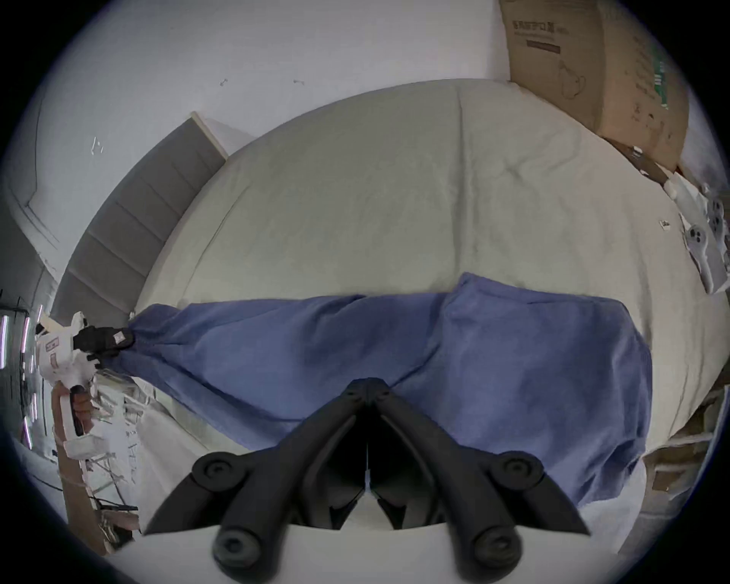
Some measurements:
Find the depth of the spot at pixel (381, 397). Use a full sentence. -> The spot at pixel (381, 397) appears at a camera distance of 8.5 cm.
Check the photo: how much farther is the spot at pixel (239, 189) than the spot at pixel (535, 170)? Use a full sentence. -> The spot at pixel (239, 189) is more remote from the camera than the spot at pixel (535, 170) by 27.2 cm.
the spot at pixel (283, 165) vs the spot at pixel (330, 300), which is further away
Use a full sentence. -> Measured from the camera, the farther of the spot at pixel (283, 165) and the spot at pixel (330, 300) is the spot at pixel (283, 165).
